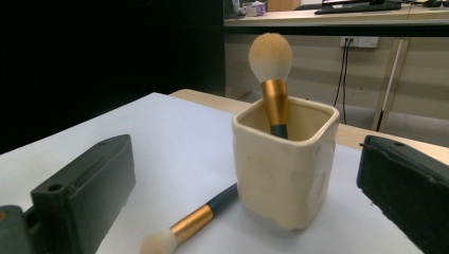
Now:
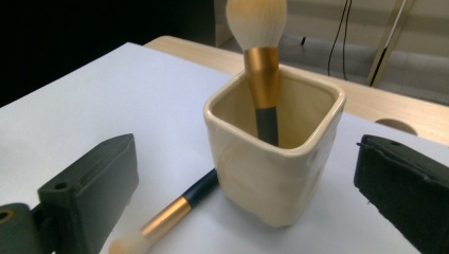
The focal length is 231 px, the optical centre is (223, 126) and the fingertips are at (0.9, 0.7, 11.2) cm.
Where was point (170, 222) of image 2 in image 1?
[195, 226]
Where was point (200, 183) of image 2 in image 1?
[223, 194]
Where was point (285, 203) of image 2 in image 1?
[297, 197]
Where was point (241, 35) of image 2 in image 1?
[259, 70]
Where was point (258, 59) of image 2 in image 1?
[272, 88]
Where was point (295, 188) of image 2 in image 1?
[306, 179]
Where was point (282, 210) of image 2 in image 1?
[295, 206]
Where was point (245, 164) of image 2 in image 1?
[264, 161]
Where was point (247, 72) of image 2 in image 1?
[263, 99]
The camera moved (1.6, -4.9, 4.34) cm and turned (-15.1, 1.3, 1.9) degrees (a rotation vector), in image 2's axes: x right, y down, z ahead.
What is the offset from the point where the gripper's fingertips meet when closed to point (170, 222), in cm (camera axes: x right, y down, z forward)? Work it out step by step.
In image 1: (195, 226)
Lens distortion: small
With the camera's turn undone = (195, 226) rotated by (15.1, -1.3, -1.9) degrees = (194, 161)
Parallax in y = 161 - 222 = -61 px
Pixels from centre = 161 - 126 = 35 px
Depth = (focal length × move down - pixels from centre × move ahead) / parallax = (231 × (-4.9) - 35 × 4.34) / (-61) = (-1131.9 - 151.9) / (-61) = -1283.8 / (-61) = 21.0 cm
Right of the camera = (x - centre x) × depth / focal length = (170 - 223) × 21.0 / 231 = -4.8 cm
Down from the camera = (y - centre y) × depth / focal length = (222 - 126) × 21.0 / 231 = 8.7 cm
From the fingertips = (right, down, depth) - fingertips = (-4.8, 8.7, 21.0) - (0.9, 0.7, 11.2) = (-5.7, 8.0, 9.8) cm
Between the fingers? no
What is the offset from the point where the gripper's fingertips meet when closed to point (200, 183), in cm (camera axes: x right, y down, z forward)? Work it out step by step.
In image 1: (223, 194)
Lens distortion: small
With the camera's turn undone = (223, 194) rotated by (15.1, -1.3, -1.9) degrees = (219, 131)
Parallax in y = 131 - 183 = -52 px
Pixels from centre = 131 - 126 = 5 px
Depth = (focal length × move down - pixels from centre × move ahead) / parallax = (231 × (-4.9) - 5 × 4.34) / (-52) = (-1131.9 - 21.7) / (-52) = -1153.6 / (-52) = 22.2 cm
Right of the camera = (x - centre x) × depth / focal length = (200 - 223) × 22.2 / 231 = -2.2 cm
Down from the camera = (y - centre y) × depth / focal length = (183 - 126) × 22.2 / 231 = 5.5 cm
From the fingertips = (right, down, depth) - fingertips = (-2.2, 5.5, 22.2) - (0.9, 0.7, 11.2) = (-3.1, 4.8, 11.0) cm
Between the fingers? no
